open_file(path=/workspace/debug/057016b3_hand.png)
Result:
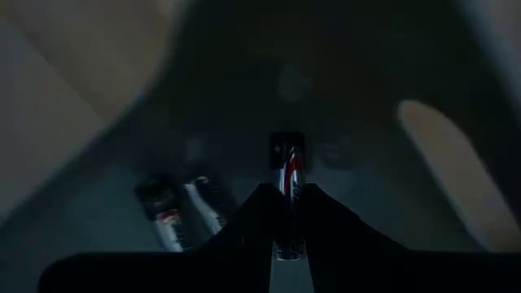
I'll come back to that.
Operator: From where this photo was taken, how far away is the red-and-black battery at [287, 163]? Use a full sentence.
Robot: The estimated depth of the red-and-black battery at [287, 163] from the camera is 10.3 centimeters.
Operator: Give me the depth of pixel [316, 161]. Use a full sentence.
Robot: From the look of it, pixel [316, 161] is 11.8 centimeters from the camera.
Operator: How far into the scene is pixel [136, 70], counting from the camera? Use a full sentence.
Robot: The estimated depth of pixel [136, 70] from the camera is 10.3 centimeters.
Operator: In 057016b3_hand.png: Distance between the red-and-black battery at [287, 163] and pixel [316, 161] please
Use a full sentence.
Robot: In the real scene, the red-and-black battery at [287, 163] and pixel [316, 161] are separated by 2.1 centimeters, point to point.
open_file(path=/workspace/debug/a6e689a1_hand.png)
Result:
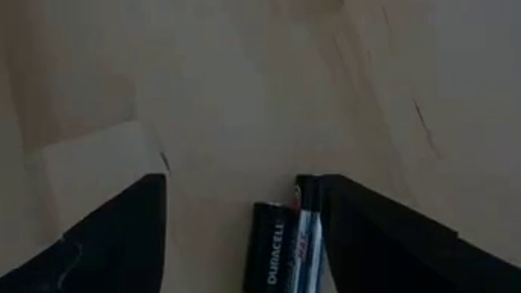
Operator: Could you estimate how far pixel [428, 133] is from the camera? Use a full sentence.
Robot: The distance from the camera to pixel [428, 133] is 19.9 centimeters.
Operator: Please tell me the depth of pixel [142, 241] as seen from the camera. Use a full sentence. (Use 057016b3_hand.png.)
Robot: From the lens, pixel [142, 241] is about 12.4 centimeters away.
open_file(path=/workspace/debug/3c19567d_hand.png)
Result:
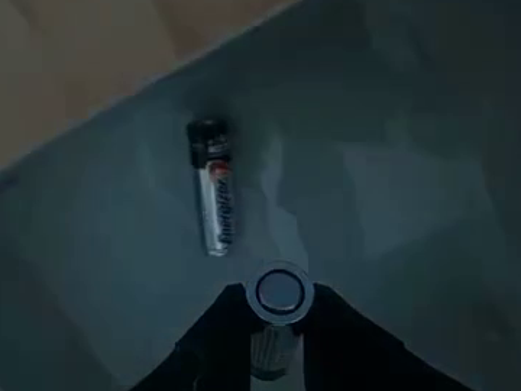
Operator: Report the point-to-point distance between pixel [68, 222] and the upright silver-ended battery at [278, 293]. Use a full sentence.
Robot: Pixel [68, 222] and the upright silver-ended battery at [278, 293] are 12.7 centimeters apart.
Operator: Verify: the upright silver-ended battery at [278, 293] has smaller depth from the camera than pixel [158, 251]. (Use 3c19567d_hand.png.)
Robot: Yes
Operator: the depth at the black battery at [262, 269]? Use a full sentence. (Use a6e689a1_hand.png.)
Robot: From the look of it, the black battery at [262, 269] is 17.7 centimeters from the camera.
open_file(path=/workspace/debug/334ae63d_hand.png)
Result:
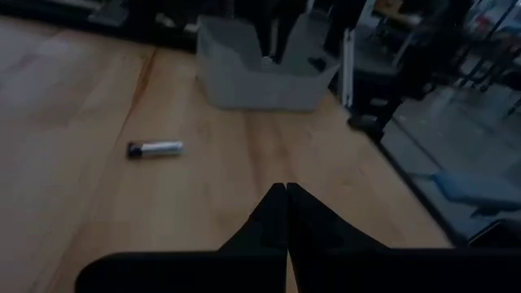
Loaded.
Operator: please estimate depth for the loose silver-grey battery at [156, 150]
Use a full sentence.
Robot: The distance from the camera to the loose silver-grey battery at [156, 150] is 24.7 centimeters.
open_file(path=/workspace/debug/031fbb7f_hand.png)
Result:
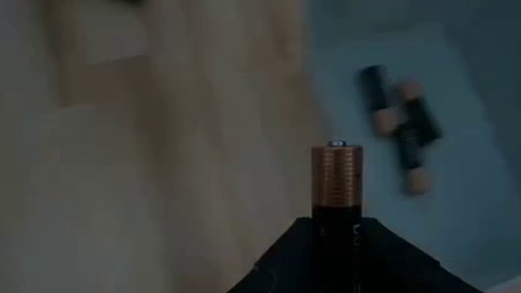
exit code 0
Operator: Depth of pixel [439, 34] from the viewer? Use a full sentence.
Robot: The camera is separated from pixel [439, 34] by 27.2 centimeters.
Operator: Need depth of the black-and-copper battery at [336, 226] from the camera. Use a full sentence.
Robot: The black-and-copper battery at [336, 226] has a depth from the camera of 9.3 centimeters.
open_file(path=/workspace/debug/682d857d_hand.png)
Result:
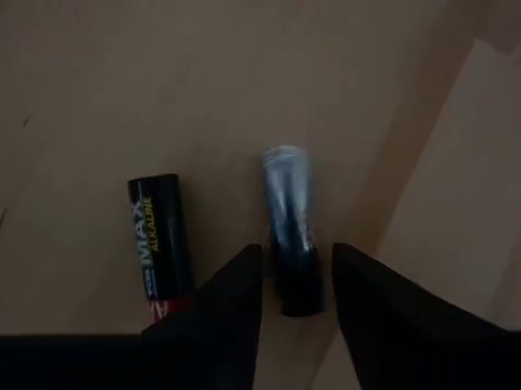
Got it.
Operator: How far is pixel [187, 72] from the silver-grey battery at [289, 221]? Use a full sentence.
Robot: The actual distance between pixel [187, 72] and the silver-grey battery at [289, 221] is close to 5.6 centimeters.
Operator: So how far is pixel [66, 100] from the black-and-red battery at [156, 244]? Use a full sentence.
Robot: The distance from pixel [66, 100] to the black-and-red battery at [156, 244] is 5.3 centimeters.
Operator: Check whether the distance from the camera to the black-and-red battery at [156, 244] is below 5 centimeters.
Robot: No
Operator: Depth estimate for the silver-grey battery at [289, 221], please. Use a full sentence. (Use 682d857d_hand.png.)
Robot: The camera sees the silver-grey battery at [289, 221] at a depth of 10.3 centimeters.
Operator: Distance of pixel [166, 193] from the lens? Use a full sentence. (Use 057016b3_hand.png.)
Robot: From the look of it, pixel [166, 193] is 11.1 centimeters from the camera.
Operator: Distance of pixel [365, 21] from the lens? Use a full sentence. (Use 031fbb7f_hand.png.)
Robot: Pixel [365, 21] is at a depth of 25.3 centimeters.
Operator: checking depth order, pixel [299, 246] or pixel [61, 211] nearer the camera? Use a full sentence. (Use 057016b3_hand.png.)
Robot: Between pixel [299, 246] and pixel [61, 211], the one that comes first in depth is pixel [299, 246].
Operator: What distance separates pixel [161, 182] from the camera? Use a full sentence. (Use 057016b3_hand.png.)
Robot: The image puts pixel [161, 182] at a depth of 11.3 centimeters.
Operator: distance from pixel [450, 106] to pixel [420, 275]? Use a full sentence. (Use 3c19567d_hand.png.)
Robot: The distance separating pixel [450, 106] and pixel [420, 275] is roughly 6.3 centimeters.
